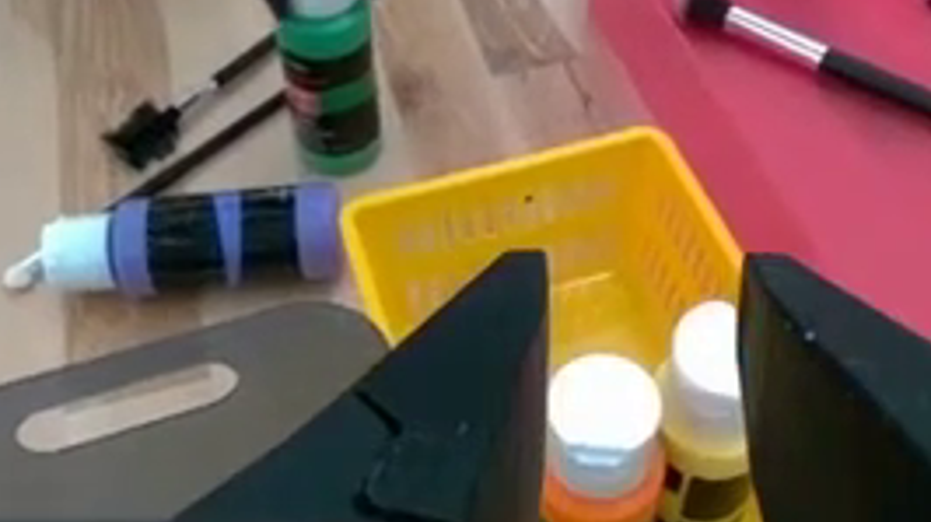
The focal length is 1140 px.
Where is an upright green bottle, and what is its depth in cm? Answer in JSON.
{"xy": [323, 61], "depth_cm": 39.8}
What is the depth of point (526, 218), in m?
0.389
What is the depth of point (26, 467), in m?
0.303
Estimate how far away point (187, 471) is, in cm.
33.0
